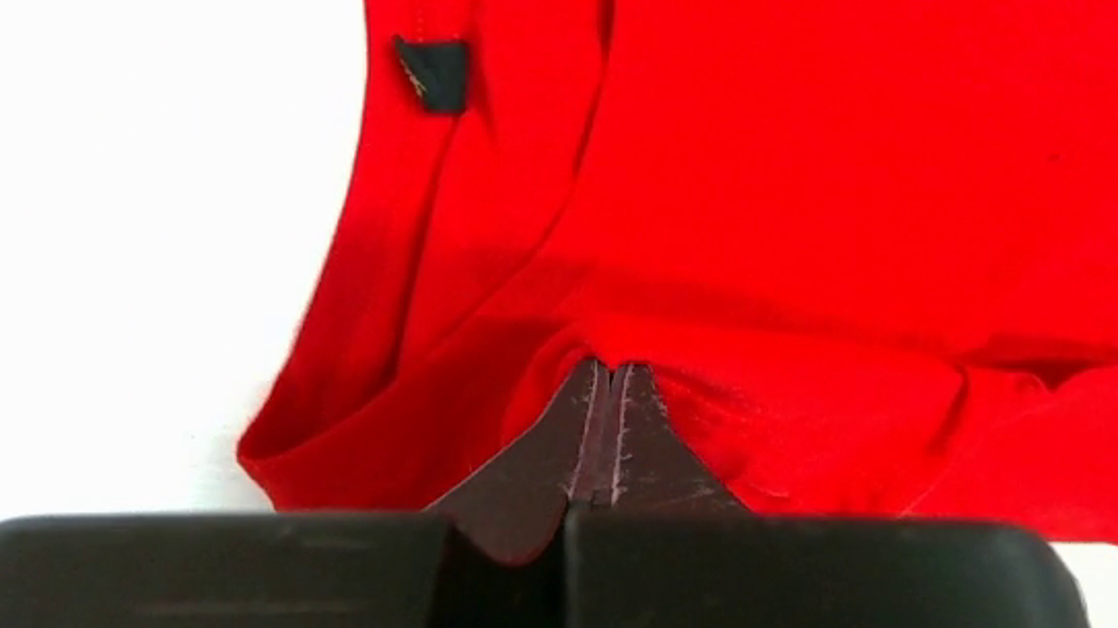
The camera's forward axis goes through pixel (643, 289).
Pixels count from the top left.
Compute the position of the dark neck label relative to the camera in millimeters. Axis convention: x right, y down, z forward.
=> (-48, -49, 181)
